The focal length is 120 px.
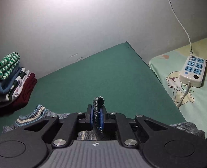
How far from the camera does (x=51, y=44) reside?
0.492 meters

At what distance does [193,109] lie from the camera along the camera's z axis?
0.299m

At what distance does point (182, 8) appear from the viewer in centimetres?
45.2

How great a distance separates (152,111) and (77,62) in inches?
15.91

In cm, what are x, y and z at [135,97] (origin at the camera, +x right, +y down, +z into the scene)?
(7.3, 3.2, 27.3)

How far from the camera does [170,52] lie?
560mm

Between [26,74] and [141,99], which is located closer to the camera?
[141,99]

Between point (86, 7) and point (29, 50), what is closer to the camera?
point (86, 7)

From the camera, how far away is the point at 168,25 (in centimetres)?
50.7

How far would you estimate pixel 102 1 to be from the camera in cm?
42.0

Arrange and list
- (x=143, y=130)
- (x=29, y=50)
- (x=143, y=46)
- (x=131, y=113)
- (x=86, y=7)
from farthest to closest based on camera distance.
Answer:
(x=143, y=46) → (x=29, y=50) → (x=86, y=7) → (x=131, y=113) → (x=143, y=130)

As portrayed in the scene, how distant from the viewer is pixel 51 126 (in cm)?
7.1

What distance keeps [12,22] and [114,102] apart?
1.852 feet

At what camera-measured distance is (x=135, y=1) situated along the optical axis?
1.413 ft

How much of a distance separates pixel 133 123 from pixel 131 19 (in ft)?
1.692

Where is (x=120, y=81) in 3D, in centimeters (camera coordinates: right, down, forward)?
(4.7, -0.7, 33.6)

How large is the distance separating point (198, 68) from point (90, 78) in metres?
0.423

